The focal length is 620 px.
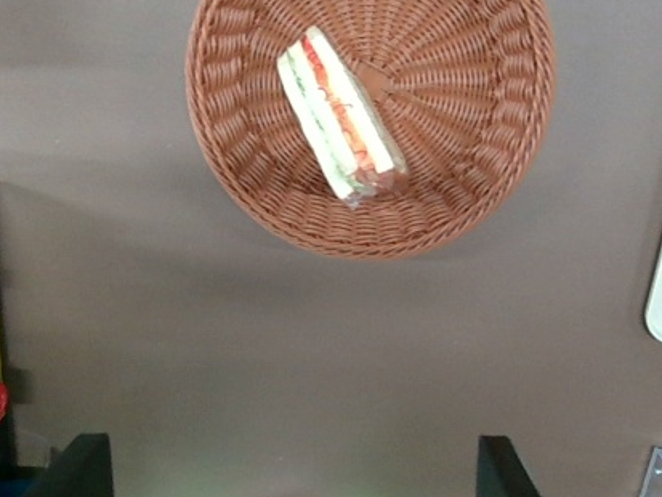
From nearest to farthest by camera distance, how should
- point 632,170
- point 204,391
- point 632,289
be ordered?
point 632,170, point 632,289, point 204,391

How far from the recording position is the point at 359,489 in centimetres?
69.5

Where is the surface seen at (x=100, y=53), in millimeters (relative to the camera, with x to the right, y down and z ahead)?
(-203, -172, 549)

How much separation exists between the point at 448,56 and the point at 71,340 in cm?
46.6

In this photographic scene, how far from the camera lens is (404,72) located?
1.728 feet

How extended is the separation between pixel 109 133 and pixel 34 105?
71 mm

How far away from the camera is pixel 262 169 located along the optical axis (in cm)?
55.0

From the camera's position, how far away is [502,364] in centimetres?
63.4

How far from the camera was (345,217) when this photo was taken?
0.560 m

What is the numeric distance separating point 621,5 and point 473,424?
42.8 centimetres

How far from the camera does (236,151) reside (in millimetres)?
535

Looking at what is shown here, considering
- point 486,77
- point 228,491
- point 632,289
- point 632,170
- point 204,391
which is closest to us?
point 486,77

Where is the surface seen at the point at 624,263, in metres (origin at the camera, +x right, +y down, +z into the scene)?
(0.282, 0.015, 0.590)

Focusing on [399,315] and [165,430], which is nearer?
[399,315]

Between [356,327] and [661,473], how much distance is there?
373 millimetres

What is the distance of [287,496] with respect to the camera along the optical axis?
704 millimetres

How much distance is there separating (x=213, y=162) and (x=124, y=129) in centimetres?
10.9

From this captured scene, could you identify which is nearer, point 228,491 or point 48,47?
point 48,47

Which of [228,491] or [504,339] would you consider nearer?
[504,339]

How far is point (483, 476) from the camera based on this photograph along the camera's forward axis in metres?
0.139

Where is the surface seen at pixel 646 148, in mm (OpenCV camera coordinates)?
(285, -91, 552)

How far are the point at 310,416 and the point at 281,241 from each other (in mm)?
199

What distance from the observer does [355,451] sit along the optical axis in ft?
2.224
